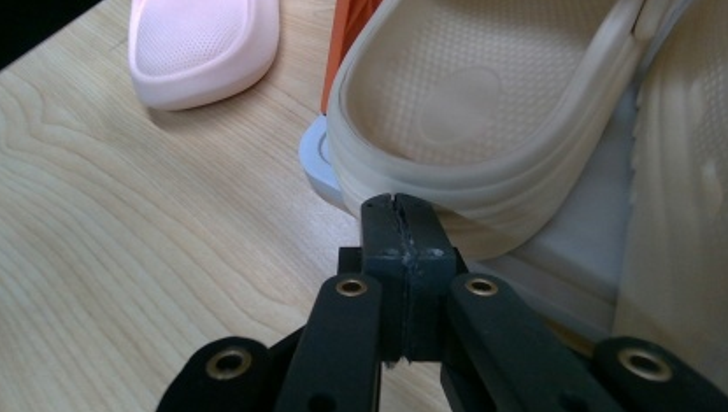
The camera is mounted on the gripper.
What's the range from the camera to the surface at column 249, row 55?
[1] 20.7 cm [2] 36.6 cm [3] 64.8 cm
[1]

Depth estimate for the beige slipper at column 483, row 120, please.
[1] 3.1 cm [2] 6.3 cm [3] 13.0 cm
[3]

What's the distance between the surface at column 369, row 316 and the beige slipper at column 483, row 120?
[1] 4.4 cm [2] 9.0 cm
[2]

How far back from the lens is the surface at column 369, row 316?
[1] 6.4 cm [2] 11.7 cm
[1]

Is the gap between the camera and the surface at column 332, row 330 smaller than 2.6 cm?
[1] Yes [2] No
[2]

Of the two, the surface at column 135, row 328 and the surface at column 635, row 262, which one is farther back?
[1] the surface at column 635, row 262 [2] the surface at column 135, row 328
[2]

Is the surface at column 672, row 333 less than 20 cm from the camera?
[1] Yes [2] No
[1]

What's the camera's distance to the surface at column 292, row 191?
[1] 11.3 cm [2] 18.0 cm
[2]

